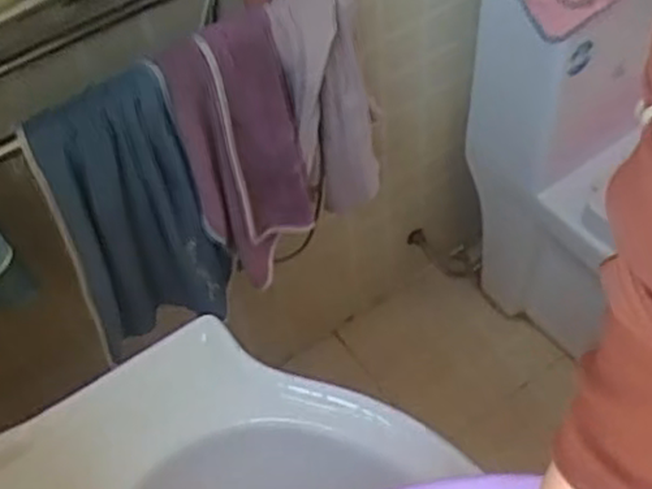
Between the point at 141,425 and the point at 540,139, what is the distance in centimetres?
69.1

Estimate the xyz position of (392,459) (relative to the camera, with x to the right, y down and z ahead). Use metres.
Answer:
(0.053, 0.171, 0.649)

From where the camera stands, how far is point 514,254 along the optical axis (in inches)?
51.08

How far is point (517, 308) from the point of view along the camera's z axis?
57.10 inches

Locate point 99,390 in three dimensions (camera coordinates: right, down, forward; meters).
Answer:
(-0.182, 0.118, 0.655)

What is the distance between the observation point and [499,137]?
1079 millimetres

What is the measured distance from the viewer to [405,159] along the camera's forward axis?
124.7 centimetres

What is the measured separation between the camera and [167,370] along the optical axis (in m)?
0.668

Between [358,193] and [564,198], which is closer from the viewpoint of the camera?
[358,193]

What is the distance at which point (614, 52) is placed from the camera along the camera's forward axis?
1044 millimetres

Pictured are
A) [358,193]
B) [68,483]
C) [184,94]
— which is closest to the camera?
[68,483]

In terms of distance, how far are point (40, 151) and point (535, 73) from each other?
59.2 centimetres

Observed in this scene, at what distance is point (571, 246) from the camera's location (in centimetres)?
120.9

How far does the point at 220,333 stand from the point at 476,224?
0.893 meters

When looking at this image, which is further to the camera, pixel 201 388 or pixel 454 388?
pixel 454 388

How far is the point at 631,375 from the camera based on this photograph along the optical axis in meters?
0.239

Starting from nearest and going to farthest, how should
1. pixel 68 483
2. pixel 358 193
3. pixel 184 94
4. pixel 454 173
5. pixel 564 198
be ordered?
pixel 68 483, pixel 184 94, pixel 358 193, pixel 564 198, pixel 454 173

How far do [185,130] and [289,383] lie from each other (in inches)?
11.28

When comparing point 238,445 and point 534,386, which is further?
point 534,386

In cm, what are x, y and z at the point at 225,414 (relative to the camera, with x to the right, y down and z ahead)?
(-8.0, 13.5, 64.9)

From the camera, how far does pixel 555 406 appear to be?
1432 millimetres

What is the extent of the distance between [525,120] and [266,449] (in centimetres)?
61.0

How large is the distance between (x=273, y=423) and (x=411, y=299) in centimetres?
88.3
